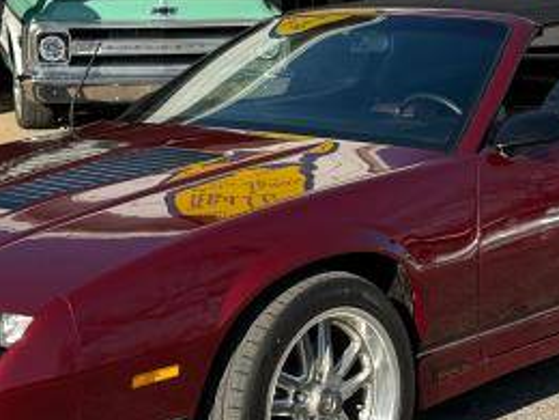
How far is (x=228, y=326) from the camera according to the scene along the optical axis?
314 centimetres

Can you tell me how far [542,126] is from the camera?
3.90 metres

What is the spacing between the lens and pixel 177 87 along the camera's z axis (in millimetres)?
4846

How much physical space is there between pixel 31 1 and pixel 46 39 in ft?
1.92

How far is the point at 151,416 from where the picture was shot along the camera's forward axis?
3.05 metres

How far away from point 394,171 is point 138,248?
0.87 meters

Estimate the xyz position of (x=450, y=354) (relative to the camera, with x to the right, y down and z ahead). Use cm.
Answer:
(48, 40, 374)

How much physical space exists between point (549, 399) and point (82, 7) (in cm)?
572

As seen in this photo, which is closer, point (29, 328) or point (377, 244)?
point (29, 328)

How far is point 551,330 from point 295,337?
1.14 meters

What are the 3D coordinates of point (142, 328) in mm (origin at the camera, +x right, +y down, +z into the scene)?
(-307, 264, 2996)

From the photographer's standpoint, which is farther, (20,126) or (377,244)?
(20,126)

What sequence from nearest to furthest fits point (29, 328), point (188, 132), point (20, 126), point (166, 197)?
point (29, 328) < point (166, 197) < point (188, 132) < point (20, 126)

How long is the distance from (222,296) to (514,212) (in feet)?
3.67

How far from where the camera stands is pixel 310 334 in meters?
3.39

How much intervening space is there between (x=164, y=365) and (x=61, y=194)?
76 cm

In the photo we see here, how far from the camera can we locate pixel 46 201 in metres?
3.53

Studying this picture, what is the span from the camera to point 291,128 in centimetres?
416

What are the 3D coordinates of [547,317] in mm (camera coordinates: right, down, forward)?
(809, 323, 4038)

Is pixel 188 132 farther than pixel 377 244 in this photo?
Yes

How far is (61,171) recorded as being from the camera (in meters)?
3.88

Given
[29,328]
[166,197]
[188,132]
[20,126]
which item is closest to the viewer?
[29,328]

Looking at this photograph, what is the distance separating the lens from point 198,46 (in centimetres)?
950
